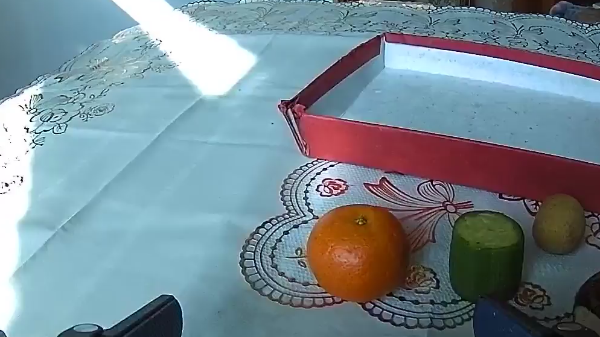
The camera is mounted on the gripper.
What would you say the width of the orange at <355, 245> is (centimetres)? Return JSON. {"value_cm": 4.1}
Where along the depth axis is the orange at <355, 245>, counting from the camera (centimetres)? Return JSON. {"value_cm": 17.3}
